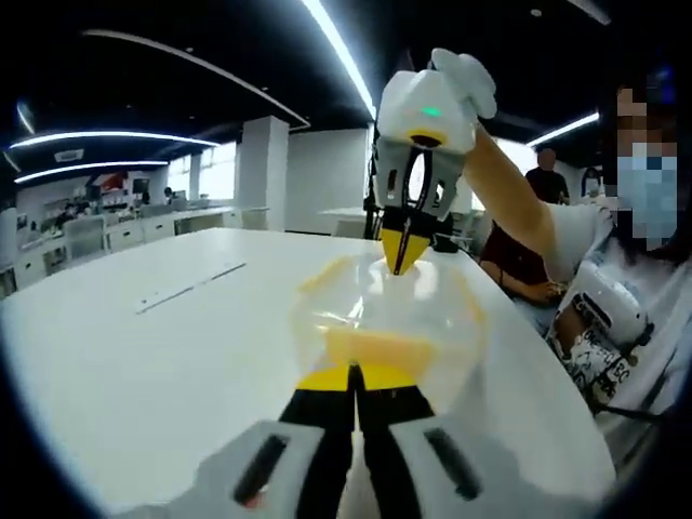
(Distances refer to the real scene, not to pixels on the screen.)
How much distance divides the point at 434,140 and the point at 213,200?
18.335 feet

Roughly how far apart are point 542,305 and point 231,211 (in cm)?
331.7

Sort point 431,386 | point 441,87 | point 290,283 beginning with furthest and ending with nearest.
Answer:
point 290,283, point 431,386, point 441,87

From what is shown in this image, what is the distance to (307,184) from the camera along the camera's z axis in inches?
188.26

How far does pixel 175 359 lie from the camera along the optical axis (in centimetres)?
16.8

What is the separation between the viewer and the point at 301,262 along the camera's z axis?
54.8cm

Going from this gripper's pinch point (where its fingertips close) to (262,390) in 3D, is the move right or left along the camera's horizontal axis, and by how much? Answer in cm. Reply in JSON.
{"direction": "left", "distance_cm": 7.3}

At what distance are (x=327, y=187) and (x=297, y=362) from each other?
481.7 centimetres

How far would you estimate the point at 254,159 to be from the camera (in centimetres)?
379.4

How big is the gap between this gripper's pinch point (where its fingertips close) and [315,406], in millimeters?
57

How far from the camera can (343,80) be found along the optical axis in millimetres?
2647

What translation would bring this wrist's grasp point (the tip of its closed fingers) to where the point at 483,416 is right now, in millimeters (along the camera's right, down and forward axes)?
(112, 80, 6)

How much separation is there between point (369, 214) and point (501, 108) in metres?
3.928

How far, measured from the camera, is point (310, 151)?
4.638 metres

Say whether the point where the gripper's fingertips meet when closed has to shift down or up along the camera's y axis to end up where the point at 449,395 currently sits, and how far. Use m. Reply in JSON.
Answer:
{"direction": "down", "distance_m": 0.071}

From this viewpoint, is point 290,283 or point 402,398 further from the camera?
point 290,283

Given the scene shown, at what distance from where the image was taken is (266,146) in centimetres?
368.8

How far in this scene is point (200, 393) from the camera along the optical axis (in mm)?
139

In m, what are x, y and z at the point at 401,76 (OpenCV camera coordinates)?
(0.041, -0.148, 0.138)

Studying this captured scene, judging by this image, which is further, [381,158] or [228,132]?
[228,132]

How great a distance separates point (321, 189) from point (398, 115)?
15.962 ft

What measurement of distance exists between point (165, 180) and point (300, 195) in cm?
472.7

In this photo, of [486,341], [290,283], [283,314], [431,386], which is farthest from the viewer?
[290,283]

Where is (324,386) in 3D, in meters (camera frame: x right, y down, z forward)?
(-0.011, 0.053, 0.083)

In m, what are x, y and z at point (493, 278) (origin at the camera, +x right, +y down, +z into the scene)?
(0.682, 0.095, 0.939)

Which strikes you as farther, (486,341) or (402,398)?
(486,341)

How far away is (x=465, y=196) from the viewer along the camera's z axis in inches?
166.72
